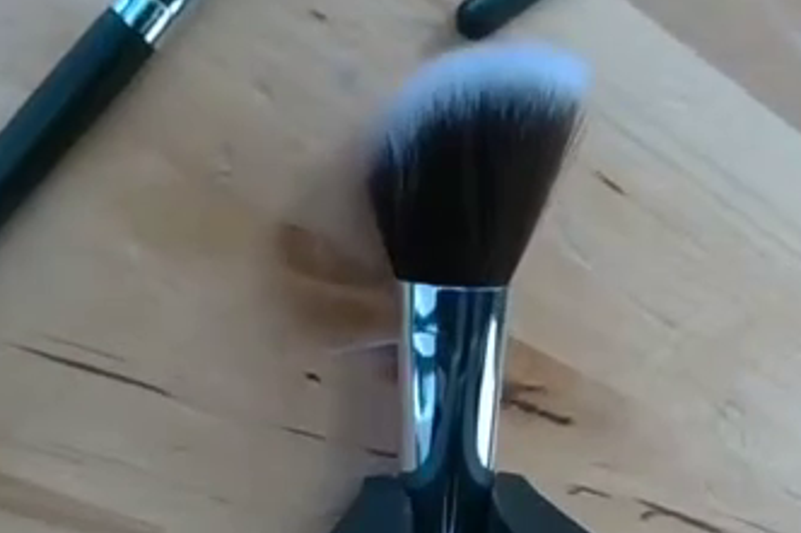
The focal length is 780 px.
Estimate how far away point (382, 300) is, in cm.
10.0
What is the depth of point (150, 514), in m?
0.101
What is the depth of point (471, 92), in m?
0.092
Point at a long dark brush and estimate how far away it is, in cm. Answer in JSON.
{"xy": [486, 116], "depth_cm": 9.3}
